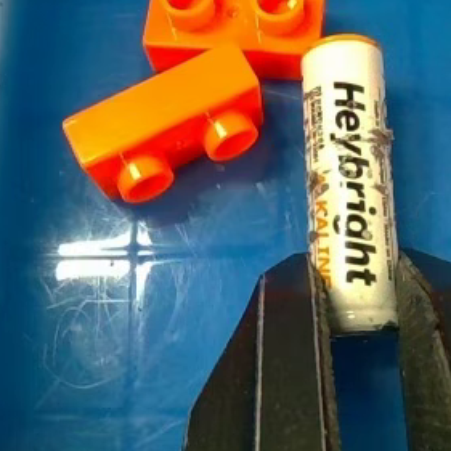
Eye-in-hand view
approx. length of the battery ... 0.05 metres
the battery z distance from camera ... 0.10 metres
